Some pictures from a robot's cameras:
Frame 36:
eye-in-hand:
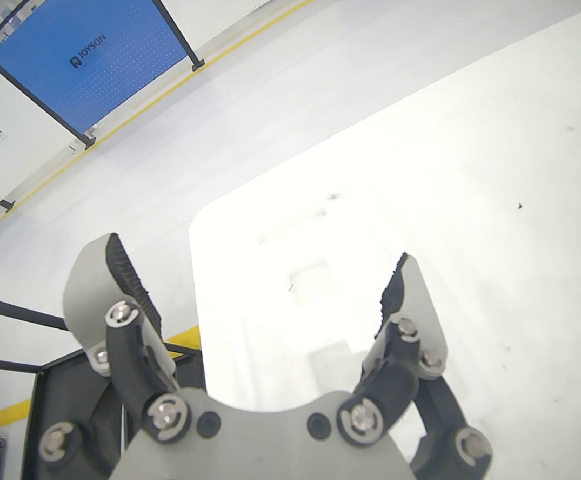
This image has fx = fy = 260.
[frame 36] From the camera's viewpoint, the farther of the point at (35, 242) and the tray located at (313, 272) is the point at (35, 242).
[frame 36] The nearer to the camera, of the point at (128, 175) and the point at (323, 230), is the point at (323, 230).
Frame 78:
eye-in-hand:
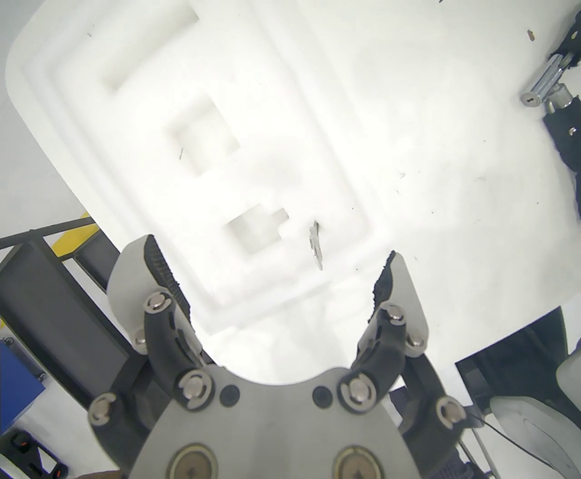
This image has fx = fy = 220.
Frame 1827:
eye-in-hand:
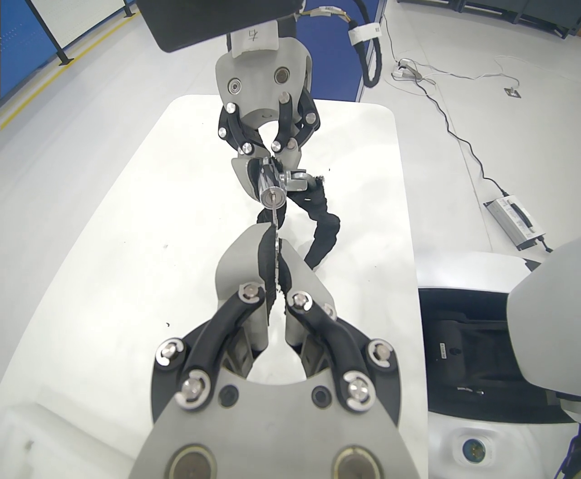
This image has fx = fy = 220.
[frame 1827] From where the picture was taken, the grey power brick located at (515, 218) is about 37.6 inches away.
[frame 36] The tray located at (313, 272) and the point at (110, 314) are 9.0 inches apart.
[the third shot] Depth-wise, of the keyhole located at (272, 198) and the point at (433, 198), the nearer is the keyhole located at (272, 198).
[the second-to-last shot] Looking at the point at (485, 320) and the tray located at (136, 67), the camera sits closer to the tray located at (136, 67).
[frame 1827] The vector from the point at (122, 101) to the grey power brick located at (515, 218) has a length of 110.5 inches.
